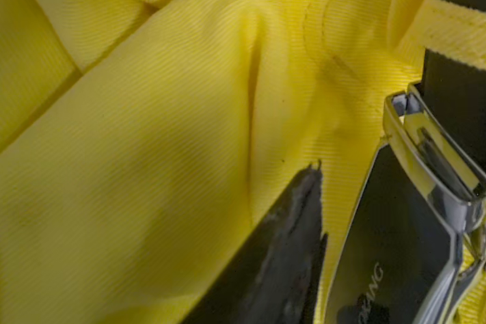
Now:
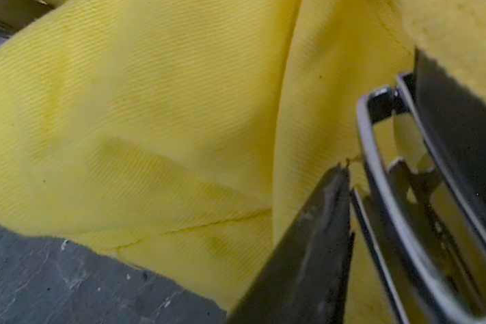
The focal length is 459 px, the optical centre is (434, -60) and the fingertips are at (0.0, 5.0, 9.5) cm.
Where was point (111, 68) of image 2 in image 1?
[66, 242]
